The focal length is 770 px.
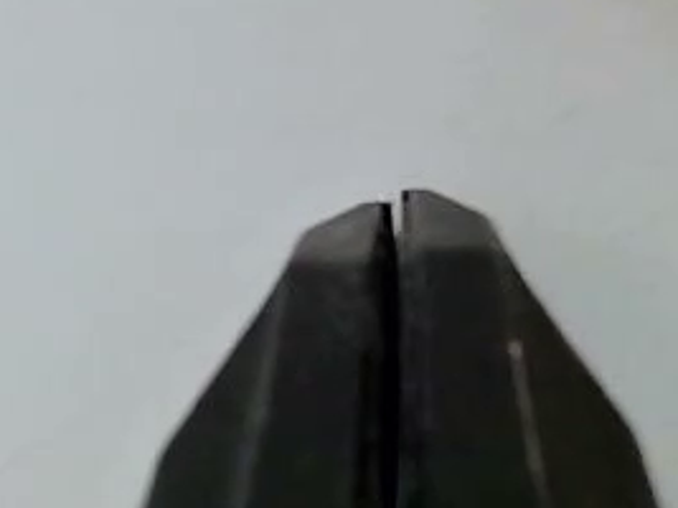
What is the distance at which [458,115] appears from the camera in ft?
0.380

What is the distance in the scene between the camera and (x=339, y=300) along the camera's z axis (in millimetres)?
70

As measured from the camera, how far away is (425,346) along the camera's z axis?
65mm

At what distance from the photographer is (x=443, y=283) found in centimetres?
7.1

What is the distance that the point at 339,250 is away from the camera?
2.96 inches

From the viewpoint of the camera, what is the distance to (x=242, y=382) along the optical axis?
0.212 feet

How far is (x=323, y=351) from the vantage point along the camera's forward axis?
0.216ft

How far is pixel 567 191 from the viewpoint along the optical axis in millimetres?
107
